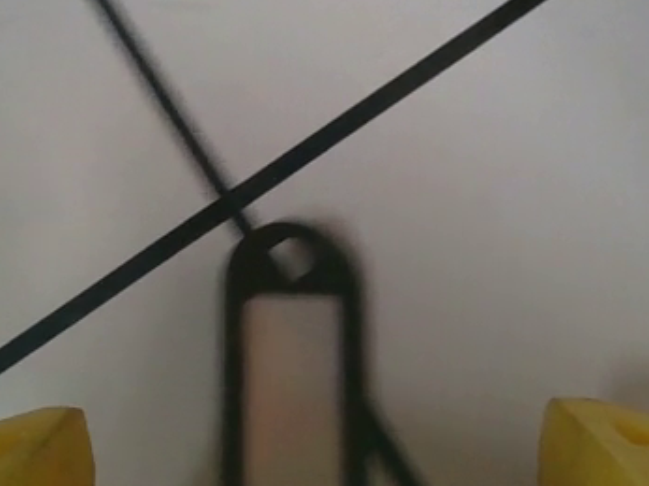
<question>Could you estimate how far the spot at pixel (40, 243) is from the camera?
a: 27.2 cm
b: 12.6 cm</question>
<answer>b: 12.6 cm</answer>
<question>what is distance of the spot at pixel (247, 193) to the camera
a: 12.2 cm
b: 5.6 cm</question>
<answer>a: 12.2 cm</answer>
<question>What's the distance from my viewpoint to the spot at pixel (633, 64)?
a: 5.9 cm
b: 11.6 cm</question>
<answer>b: 11.6 cm</answer>
<question>Estimate how far from the lens the spot at pixel (562, 326) is.
a: 6.3 cm
b: 3.6 cm
c: 11.0 cm
d: 2.0 cm</question>
<answer>c: 11.0 cm</answer>
